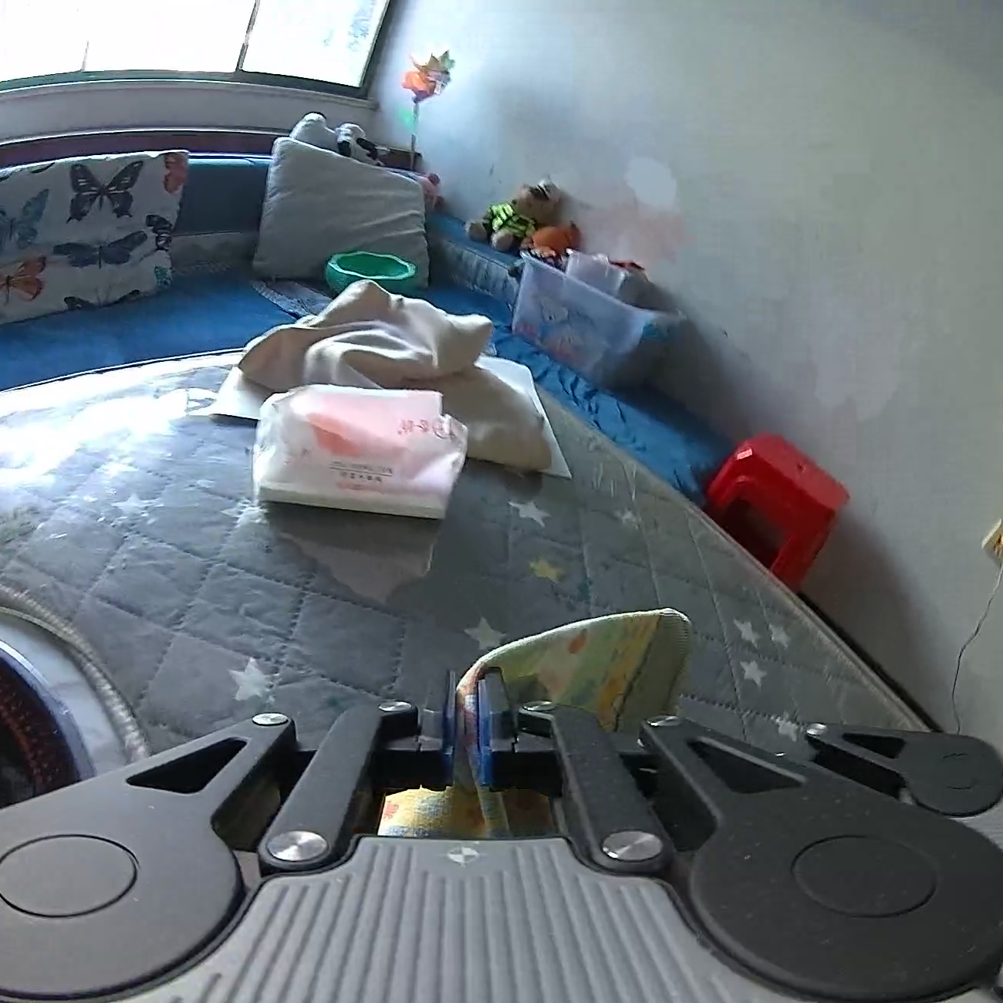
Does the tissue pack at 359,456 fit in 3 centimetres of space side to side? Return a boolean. false
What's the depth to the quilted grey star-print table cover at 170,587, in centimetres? Estimated at 26.5 centimetres.
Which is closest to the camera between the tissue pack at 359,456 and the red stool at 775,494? The tissue pack is closest.
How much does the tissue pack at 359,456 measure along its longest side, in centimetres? It's about 12.7 centimetres long.
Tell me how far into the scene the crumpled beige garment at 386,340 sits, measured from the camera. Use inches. It's roughly 17.6 inches from the lens.
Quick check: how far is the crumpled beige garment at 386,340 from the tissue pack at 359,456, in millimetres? Estimated: 169 millimetres.
